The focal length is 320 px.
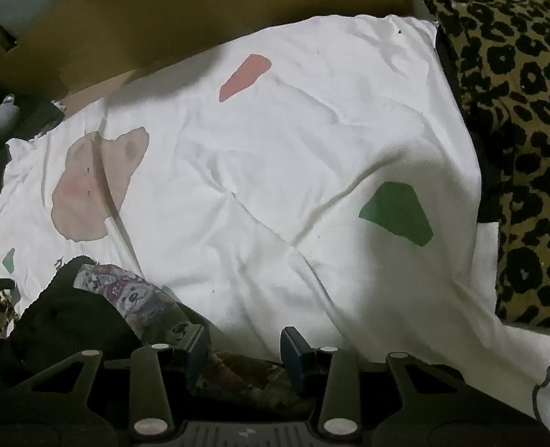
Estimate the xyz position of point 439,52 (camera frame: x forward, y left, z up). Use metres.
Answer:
(0.244, -0.155, 0.162)

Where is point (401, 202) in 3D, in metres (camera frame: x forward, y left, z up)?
(0.212, -0.087, 0.016)

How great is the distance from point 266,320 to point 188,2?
0.442 meters

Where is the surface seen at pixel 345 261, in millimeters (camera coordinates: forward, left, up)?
(209, -46, -25)

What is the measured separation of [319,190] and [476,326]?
0.481ft

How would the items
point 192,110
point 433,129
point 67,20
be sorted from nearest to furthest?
1. point 433,129
2. point 192,110
3. point 67,20

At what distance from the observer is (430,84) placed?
24.1cm

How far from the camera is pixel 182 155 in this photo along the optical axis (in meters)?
0.318

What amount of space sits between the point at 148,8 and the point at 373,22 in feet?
1.100

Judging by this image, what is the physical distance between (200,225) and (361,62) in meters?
0.221

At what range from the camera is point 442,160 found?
0.207 metres

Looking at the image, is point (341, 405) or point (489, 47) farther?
point (489, 47)

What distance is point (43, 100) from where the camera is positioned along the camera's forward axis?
23.66 inches

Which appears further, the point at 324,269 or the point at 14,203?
the point at 14,203

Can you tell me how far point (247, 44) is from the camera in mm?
379

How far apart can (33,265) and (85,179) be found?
141 mm

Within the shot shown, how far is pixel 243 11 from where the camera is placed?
37.9 cm

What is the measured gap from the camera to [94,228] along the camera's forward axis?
323mm

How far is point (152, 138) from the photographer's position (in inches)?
13.98

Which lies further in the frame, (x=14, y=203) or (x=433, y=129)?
(x=14, y=203)

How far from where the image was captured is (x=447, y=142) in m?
0.214

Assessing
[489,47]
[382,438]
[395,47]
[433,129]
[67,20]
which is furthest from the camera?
[67,20]

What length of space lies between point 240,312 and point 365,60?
0.260 meters
